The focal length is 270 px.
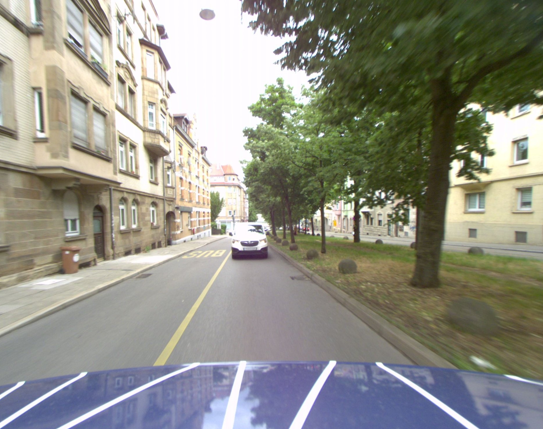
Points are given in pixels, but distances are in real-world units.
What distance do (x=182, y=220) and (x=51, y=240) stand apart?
1827 centimetres

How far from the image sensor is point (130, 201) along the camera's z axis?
13.9m

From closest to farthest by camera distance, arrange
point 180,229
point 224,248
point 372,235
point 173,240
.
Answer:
1. point 224,248
2. point 173,240
3. point 180,229
4. point 372,235

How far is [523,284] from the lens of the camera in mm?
7072

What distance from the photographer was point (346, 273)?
7285 mm

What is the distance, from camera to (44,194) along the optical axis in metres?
7.70

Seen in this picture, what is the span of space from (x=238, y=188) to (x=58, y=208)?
68150 mm

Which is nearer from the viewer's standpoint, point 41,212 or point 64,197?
point 41,212

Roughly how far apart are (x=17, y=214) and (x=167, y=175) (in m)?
14.3

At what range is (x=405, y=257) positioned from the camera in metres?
12.7

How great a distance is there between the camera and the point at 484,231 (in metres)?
22.8

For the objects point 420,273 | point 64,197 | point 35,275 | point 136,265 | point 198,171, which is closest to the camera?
point 420,273

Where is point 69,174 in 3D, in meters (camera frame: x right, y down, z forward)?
(-6.45, -1.29, 7.83)

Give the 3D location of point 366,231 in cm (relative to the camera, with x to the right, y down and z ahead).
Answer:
(1482, 282, 4496)

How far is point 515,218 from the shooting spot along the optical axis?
2044cm

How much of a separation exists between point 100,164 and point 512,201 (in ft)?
84.5

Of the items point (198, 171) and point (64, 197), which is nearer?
point (64, 197)

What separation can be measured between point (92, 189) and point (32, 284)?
4.19m

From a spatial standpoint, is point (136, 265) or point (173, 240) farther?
point (173, 240)

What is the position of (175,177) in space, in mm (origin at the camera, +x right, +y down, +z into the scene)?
(-8854, -3278, 23253)

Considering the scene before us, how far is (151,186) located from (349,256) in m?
13.1

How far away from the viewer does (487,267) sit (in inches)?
374

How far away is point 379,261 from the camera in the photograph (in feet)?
35.8
